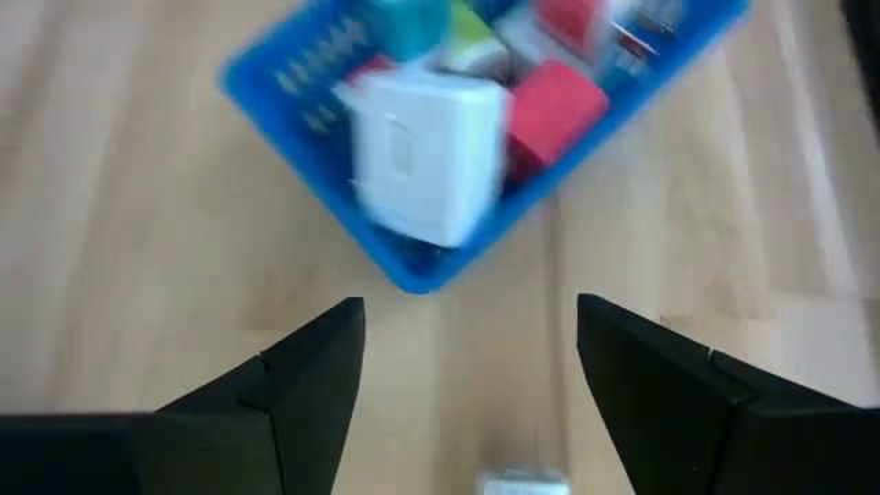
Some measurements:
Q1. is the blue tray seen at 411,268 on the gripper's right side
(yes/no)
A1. no

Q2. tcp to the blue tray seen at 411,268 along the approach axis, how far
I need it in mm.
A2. The blue tray seen at 411,268 is 27 mm ahead.

